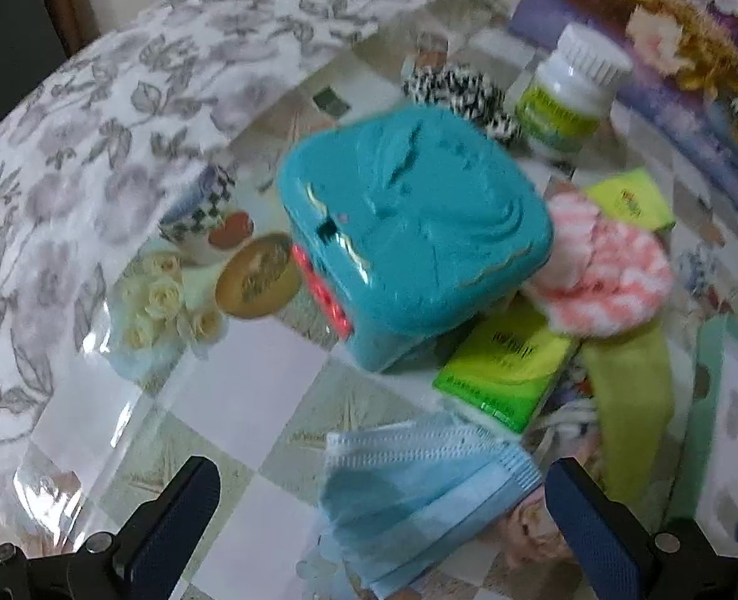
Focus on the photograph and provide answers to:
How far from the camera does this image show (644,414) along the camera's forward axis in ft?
0.506

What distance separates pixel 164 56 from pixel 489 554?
448 mm

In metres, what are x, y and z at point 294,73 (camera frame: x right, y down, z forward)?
(-0.059, -0.181, 0.263)

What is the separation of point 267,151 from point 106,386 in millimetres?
160

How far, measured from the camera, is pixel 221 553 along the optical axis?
0.138m

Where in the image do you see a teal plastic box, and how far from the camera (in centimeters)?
(413, 233), 11.0 centimeters

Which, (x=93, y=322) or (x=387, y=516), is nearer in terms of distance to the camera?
(x=387, y=516)

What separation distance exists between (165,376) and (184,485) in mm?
100

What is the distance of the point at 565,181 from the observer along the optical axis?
0.252 metres

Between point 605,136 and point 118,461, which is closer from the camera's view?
point 118,461

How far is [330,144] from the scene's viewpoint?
12.0 centimetres

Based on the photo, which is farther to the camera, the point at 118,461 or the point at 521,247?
the point at 118,461

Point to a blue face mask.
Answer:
(420, 497)

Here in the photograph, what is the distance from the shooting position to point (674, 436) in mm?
185

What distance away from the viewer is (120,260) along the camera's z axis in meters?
0.187

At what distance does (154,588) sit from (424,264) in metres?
0.107

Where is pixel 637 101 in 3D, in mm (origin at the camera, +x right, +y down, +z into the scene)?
(299, -240, 318)

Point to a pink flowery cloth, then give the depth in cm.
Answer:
(533, 534), 14.2 cm

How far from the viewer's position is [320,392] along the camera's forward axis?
174 mm

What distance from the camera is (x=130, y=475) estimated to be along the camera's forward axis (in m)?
0.146
